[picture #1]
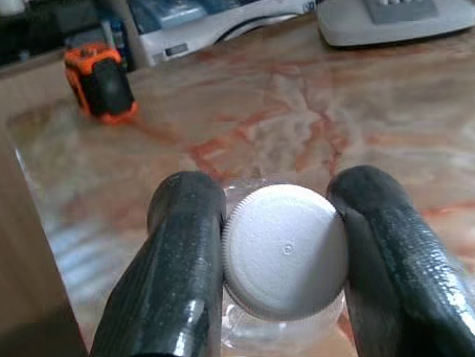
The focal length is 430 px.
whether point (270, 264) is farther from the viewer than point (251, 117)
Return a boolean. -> false
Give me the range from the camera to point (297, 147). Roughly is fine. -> about 45 centimeters
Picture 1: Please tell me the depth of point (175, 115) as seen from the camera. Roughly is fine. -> about 58 centimeters
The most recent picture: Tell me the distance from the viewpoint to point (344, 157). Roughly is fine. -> about 41 centimeters
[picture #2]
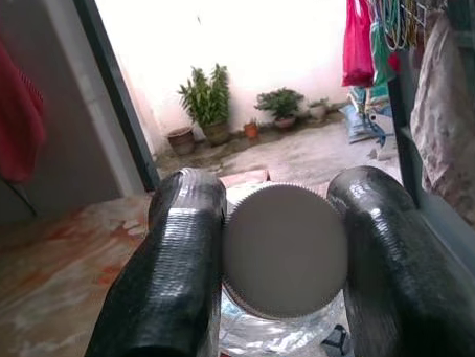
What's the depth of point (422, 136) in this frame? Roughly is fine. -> about 95 centimeters
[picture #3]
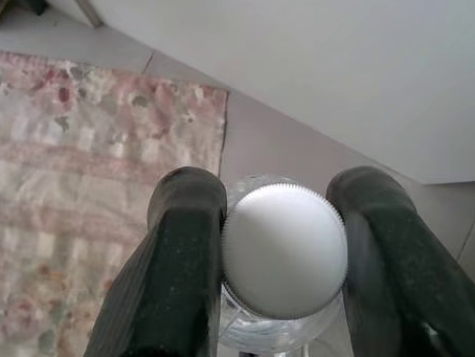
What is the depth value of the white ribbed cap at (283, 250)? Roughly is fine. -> about 8 centimeters
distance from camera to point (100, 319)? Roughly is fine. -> about 6 centimeters
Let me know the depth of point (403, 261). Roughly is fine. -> about 6 centimeters
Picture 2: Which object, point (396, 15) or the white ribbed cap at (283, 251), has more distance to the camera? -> point (396, 15)
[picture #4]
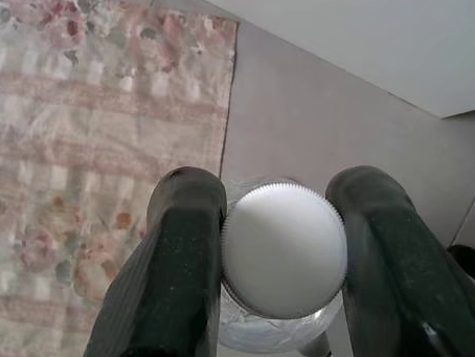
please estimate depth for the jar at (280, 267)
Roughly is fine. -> about 8 centimeters
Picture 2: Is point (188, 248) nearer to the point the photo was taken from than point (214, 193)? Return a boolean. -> true
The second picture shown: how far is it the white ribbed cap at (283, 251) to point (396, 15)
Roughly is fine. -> about 112 centimeters
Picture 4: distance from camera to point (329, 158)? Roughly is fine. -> about 65 centimeters
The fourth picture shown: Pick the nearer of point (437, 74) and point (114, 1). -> point (437, 74)
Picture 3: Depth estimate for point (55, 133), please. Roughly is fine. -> about 66 centimeters
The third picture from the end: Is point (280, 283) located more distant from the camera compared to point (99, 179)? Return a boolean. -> false
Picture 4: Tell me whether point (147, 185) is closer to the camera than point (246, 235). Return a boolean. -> false
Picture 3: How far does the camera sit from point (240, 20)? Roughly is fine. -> about 40 centimeters
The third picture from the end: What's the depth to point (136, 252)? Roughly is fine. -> about 7 centimeters
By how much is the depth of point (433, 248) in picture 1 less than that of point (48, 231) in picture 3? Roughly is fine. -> 59 centimeters
